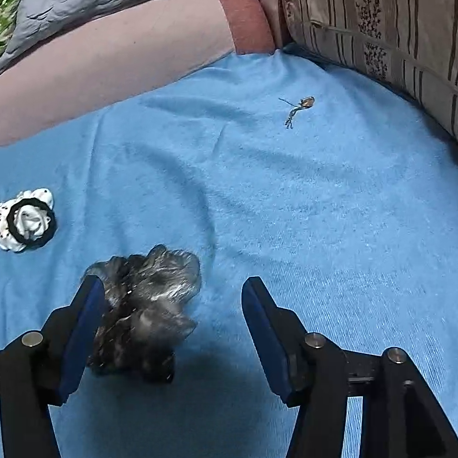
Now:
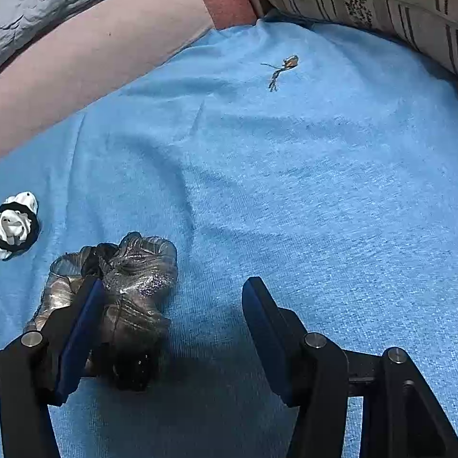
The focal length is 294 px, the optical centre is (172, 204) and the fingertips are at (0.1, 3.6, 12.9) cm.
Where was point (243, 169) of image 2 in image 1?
[260, 200]
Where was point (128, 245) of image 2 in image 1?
[156, 256]
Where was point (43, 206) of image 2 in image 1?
[59, 204]
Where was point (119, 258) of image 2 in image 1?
[149, 269]
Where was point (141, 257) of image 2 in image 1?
[171, 269]
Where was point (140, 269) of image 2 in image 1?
[170, 280]
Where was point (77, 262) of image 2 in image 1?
[106, 270]
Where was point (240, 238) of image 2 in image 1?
[256, 262]
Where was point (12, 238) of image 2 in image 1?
[27, 232]
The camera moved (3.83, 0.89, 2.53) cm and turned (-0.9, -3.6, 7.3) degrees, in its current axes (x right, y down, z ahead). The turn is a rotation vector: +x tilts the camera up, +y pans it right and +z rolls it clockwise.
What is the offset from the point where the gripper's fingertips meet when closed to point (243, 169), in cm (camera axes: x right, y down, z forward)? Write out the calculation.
Same point in image 1: (260, 200)
Lens distortion: small
Without the rotation = (260, 200) rotated by (0.9, 3.6, -7.3) degrees = (279, 183)
Parallax in x = 279 − 243 = 36 px
Pixels from centre = 279 − 172 = 107 px
Depth = (focal length × move right − pixels from centre × move ahead) / parallax = (294 × 3.83 − 107 × 2.53) / 36 = (1126.02 − 270.71) / 36 = 855.31 / 36 = 23.8 cm
Right of the camera = (x − centre x) × depth / focal length = (243 − 172) × 23.8 / 294 = 5.7 cm
Down from the camera = (y − centre y) × depth / focal length = (169 − 204) × 23.8 / 294 = -2.8 cm
Offset = (right, down, depth) − fingertips = (5.7, -2.8, 23.8) − (0.1, 3.6, 12.9) = (5.6, -6.4, 10.9) cm
Is that point where the fingertips would close? no
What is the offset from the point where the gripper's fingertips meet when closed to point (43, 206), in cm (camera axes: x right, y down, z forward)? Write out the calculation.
Same point in image 1: (59, 204)
Lens distortion: too large to triangulate
Estimated depth ≈ 33.0 cm
Right of the camera ≈ -15.6 cm
Down from the camera ≈ 0.2 cm
Offset = (right, down, depth) − fingertips = (-15.6, 0.2, 33.0) − (0.1, 3.6, 12.9) = (-15.7, -3.4, 20.1) cm
Is that point where the fingertips would close? no
